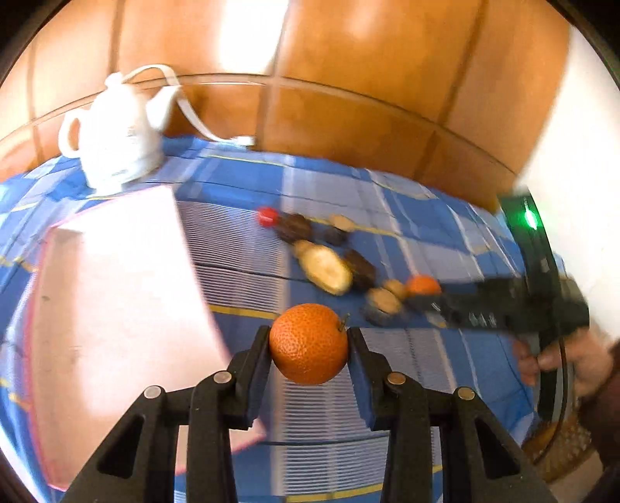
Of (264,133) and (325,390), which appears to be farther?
(264,133)

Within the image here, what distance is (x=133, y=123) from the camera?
8.81 inches

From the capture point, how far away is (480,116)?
374mm

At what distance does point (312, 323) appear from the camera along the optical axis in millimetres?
100

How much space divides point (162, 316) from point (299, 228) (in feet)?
0.552

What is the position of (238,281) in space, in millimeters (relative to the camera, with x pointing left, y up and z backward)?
(67, -11, -219)

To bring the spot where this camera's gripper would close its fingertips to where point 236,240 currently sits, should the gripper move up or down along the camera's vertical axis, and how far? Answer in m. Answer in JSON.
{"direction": "up", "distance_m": 0.067}

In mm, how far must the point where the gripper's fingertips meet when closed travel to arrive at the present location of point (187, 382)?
101

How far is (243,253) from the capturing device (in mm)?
246

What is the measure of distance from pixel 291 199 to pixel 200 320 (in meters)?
0.222

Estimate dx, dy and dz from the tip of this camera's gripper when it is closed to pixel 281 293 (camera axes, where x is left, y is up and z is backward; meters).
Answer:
(0.025, 0.013, -0.093)

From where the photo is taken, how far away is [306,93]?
1.221ft

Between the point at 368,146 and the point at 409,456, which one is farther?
the point at 368,146

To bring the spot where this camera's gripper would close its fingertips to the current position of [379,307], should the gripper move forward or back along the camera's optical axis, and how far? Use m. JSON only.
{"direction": "forward", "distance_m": 0.080}

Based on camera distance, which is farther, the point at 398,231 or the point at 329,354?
the point at 398,231

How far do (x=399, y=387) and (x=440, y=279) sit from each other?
0.919 ft

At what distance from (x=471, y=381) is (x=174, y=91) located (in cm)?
55.8

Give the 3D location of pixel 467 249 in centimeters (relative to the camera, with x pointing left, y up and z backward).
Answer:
(-29.6, 3.7, -37.1)

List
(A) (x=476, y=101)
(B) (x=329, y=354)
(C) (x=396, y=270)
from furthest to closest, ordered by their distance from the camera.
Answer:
(A) (x=476, y=101), (C) (x=396, y=270), (B) (x=329, y=354)

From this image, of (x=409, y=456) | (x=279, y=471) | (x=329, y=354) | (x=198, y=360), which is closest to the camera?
(x=409, y=456)

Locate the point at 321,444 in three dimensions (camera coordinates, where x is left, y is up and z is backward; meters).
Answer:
(-0.010, -0.126, -0.138)

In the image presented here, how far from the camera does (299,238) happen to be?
0.259 m

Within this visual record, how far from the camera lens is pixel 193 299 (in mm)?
190

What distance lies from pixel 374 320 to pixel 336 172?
0.316 meters

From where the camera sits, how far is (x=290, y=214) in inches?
10.92

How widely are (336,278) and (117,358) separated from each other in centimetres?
21.1

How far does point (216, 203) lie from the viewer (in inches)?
11.36
